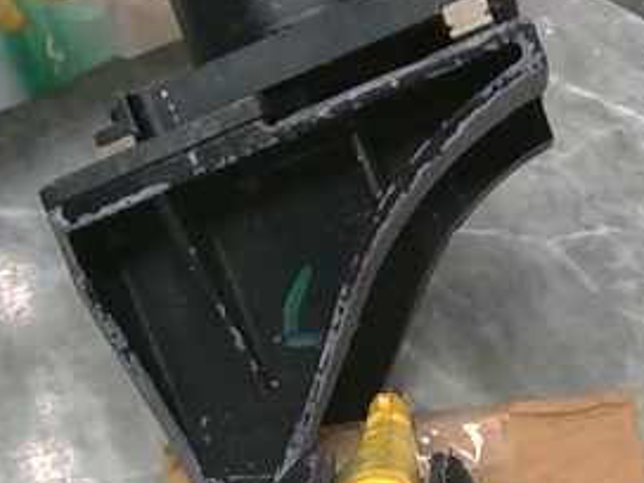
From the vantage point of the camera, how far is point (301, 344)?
0.194 meters

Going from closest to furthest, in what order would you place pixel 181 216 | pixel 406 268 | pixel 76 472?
1. pixel 181 216
2. pixel 406 268
3. pixel 76 472

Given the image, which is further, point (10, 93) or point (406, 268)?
point (10, 93)

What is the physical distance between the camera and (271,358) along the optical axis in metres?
0.196

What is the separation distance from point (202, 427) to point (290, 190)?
2.12 inches

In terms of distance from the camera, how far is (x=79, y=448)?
1.165ft

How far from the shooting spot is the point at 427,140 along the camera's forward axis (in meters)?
0.181

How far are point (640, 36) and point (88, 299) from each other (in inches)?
11.94

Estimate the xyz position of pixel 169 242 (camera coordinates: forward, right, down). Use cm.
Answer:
(19.9, -3.1, 0.1)

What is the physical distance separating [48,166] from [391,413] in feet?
0.879

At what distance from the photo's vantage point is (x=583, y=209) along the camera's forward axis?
382mm

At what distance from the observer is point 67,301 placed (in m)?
0.376

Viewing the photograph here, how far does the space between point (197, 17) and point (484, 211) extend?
0.187 m

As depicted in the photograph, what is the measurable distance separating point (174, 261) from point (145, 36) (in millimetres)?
211

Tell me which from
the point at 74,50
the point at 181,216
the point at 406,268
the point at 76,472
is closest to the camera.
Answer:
the point at 181,216

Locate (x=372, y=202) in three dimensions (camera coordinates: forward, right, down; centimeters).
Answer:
(18.8, 1.0, -0.7)

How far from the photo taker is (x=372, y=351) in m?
0.219

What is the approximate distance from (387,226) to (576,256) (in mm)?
214

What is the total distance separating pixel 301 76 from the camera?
0.671ft

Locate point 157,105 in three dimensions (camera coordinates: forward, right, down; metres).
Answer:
(0.211, -0.035, -0.029)

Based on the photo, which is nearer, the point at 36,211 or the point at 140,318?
the point at 140,318

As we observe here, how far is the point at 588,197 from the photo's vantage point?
38.4cm
